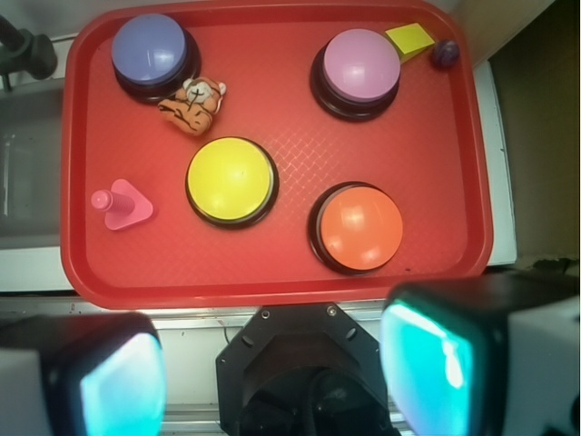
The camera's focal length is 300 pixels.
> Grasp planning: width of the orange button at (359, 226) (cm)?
7.3 centimetres
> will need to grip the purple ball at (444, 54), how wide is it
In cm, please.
2.8 centimetres
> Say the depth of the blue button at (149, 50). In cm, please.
26.9 centimetres
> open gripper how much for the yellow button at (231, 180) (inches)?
3.2 inches
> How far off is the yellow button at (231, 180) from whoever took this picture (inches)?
10.2 inches
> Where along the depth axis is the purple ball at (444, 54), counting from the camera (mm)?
288 millimetres
